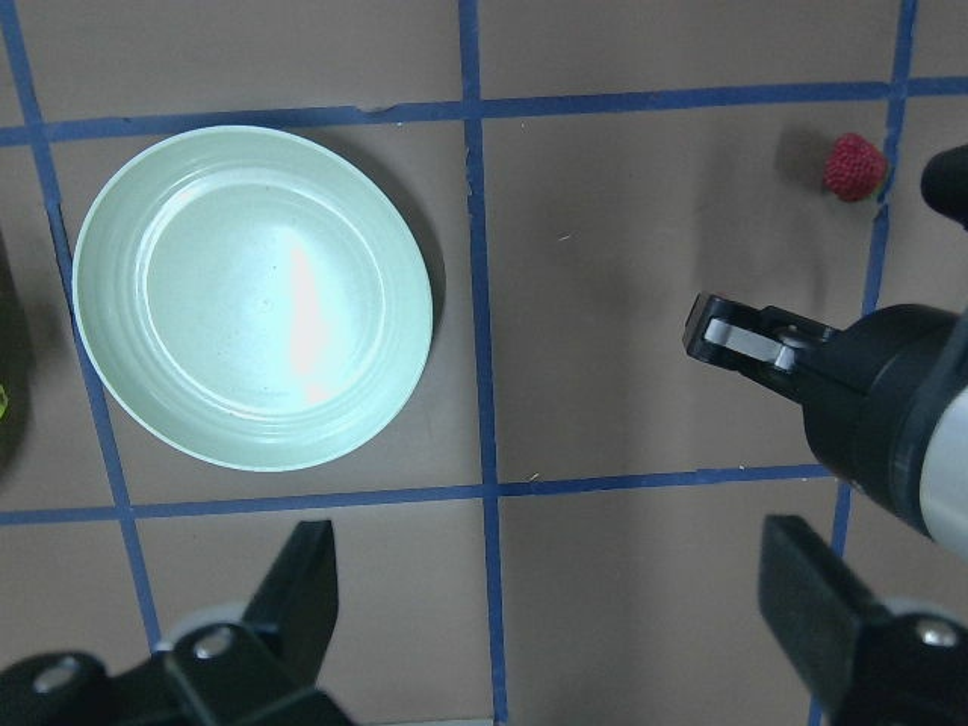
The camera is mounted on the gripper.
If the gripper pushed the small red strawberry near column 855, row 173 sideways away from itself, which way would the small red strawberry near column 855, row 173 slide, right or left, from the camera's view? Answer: Right.
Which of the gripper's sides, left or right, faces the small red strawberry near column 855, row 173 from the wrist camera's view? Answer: Right.
